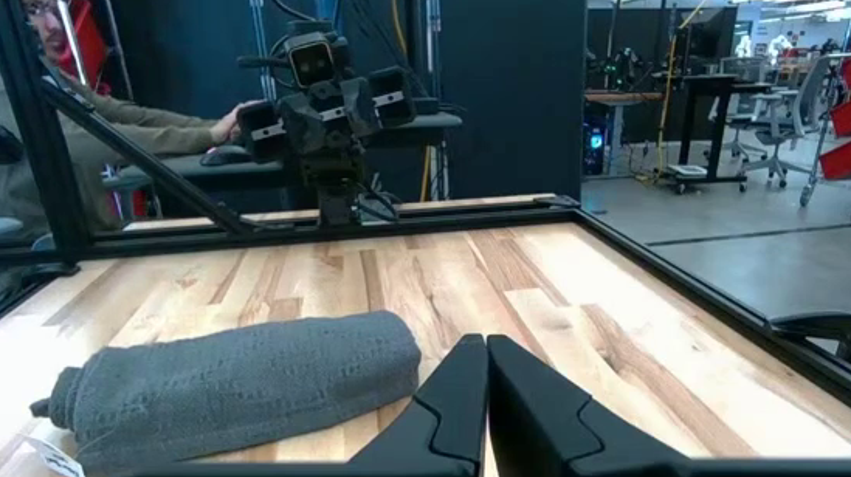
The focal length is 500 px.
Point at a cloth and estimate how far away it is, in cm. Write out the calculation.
Pixel: (242, 387)
Endpoints: (51, 418), (419, 361)
Span in pixels = √((419 - 51)² + (418 - 361)²) = 372 px
Physical span ≈ 24.2 cm
Depth = focal length × physical span / span in pixels = 500 × 24.2 / 372 = 32.5 cm
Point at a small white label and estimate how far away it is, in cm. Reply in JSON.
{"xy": [59, 462], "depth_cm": 31.9}
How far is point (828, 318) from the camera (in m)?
0.414
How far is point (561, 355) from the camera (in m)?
0.435
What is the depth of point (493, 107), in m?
2.552
